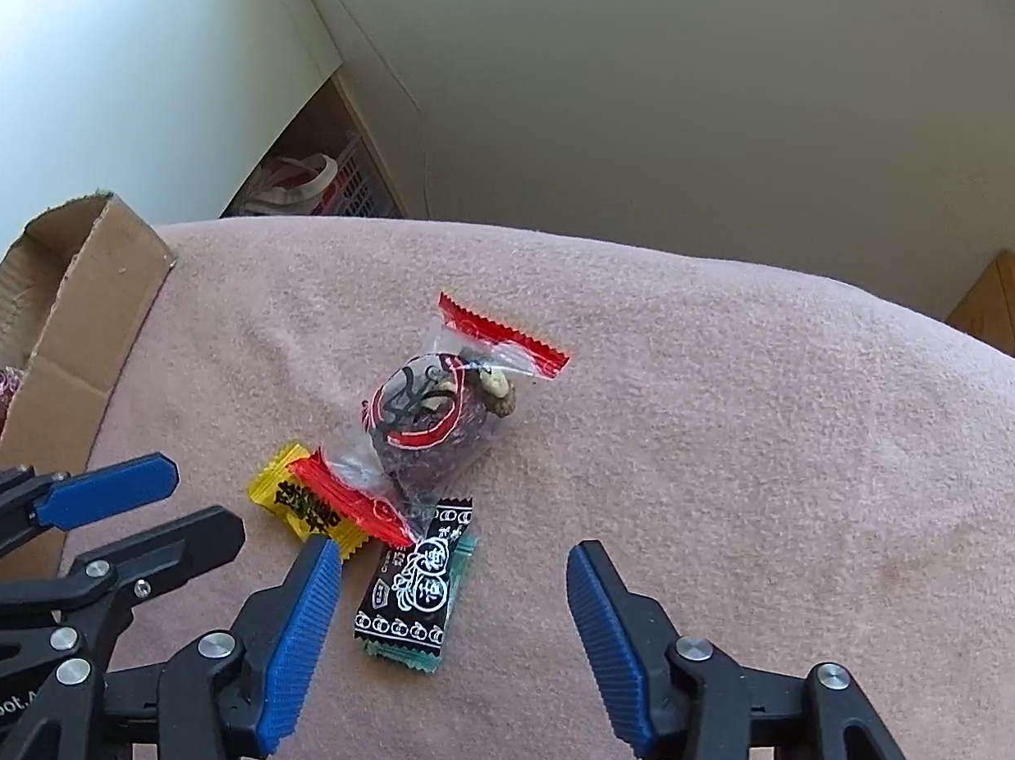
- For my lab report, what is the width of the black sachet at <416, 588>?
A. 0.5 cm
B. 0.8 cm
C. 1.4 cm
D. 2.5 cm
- D.
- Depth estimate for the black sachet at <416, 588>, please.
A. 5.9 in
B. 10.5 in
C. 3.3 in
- A.
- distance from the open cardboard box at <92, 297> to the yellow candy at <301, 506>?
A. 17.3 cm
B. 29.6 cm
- A.
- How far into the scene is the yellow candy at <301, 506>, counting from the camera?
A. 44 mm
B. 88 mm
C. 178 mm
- C.
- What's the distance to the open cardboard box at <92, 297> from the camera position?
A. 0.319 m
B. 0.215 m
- B.
